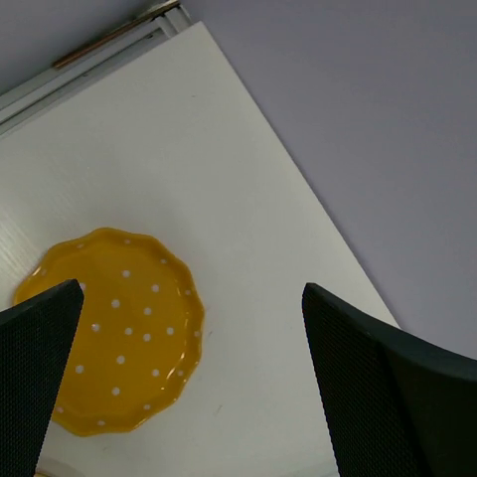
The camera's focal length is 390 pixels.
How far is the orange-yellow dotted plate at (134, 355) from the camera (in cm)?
39.2
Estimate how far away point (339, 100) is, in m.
0.446
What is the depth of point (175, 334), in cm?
42.2
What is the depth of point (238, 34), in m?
0.475
